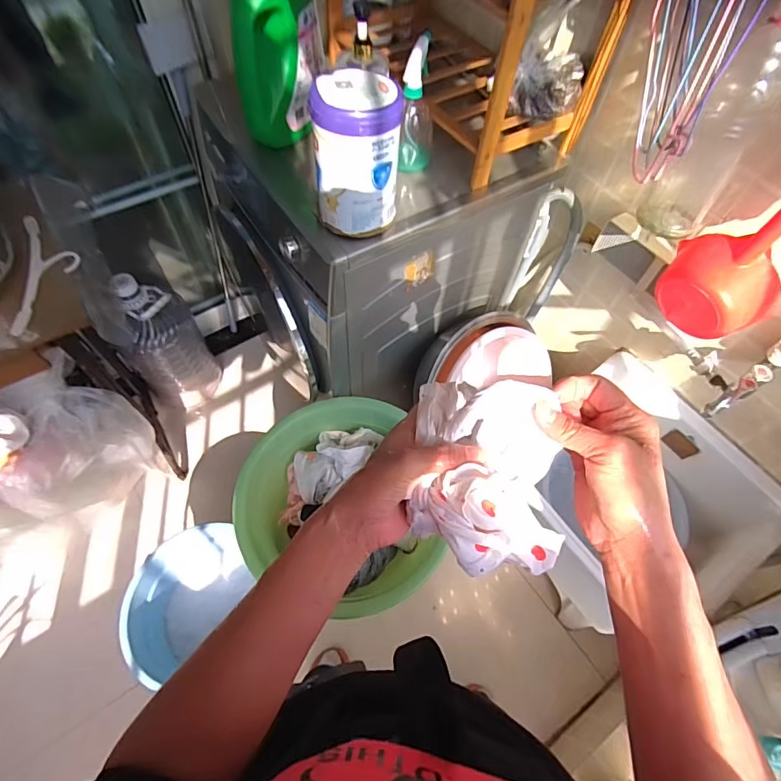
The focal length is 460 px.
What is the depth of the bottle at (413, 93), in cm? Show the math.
Endpoints: (421, 35), (413, 173)
Actual size ≈ 23.8 cm
Apparent size = √((421 − 413)² + (173 − 35)²) = 138 px
Distance from the camera = focal length × actual size / apparent size = 460 × 23.8 / 138 = 79.3 cm
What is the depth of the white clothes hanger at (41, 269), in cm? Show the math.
Endpoints: (33, 217), (19, 339)
Actual size ≈ 22.2 cm
Apparent size = √((33 − 19)² + (339 − 217)²) = 123 px
Distance from the camera = focal length × actual size / apparent size = 460 × 22.2 / 123 = 83.0 cm
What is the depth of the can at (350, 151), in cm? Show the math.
Endpoints: (355, 67), (355, 237)
Actual size ≈ 26.2 cm
Apparent size = 237 − 67 = 170 px
Distance from the camera = focal length × actual size / apparent size = 460 × 26.2 / 170 = 70.9 cm
